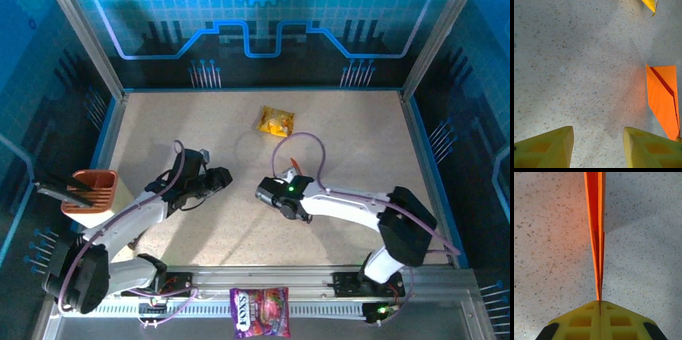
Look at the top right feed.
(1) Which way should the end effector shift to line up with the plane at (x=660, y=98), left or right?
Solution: Right
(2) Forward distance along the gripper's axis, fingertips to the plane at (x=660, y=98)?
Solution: 0.182 m
